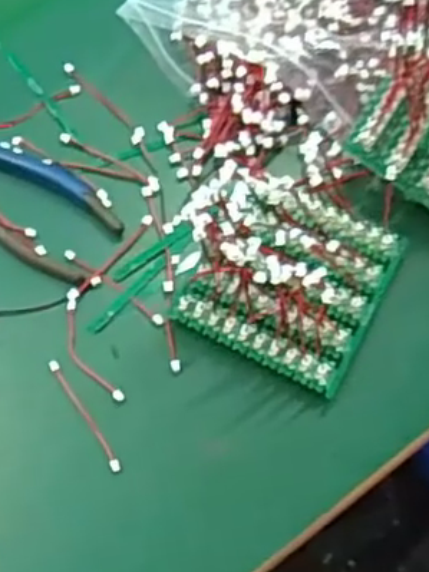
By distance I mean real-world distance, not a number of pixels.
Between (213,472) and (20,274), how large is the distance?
128 millimetres

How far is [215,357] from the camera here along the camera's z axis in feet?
1.27

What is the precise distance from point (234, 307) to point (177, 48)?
14.8cm

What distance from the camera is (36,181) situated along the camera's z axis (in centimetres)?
41.5

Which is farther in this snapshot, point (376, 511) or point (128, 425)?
point (376, 511)

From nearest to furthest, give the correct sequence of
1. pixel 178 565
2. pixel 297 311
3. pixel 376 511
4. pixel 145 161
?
pixel 178 565 → pixel 297 311 → pixel 145 161 → pixel 376 511

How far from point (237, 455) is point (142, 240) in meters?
0.11

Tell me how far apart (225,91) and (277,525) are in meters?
0.21

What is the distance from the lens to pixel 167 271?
40.1cm

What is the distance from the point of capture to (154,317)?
1.284ft

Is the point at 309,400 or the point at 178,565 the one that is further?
the point at 309,400

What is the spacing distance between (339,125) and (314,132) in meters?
0.01

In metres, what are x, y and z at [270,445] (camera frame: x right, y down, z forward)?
(0.024, 0.071, 0.377)

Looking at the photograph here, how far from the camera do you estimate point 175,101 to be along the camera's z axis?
1.440 feet

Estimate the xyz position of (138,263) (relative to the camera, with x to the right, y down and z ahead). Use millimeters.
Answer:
(-37, -11, 402)

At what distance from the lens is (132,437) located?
0.37 m

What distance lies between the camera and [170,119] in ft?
1.43

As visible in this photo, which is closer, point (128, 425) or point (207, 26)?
point (128, 425)

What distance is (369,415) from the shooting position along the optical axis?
0.39 meters

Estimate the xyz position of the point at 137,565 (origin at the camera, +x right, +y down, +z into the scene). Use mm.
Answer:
(-32, 118, 348)

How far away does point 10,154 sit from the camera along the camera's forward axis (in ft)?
1.38

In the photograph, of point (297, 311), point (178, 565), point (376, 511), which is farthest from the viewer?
point (376, 511)

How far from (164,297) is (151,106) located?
0.11 metres
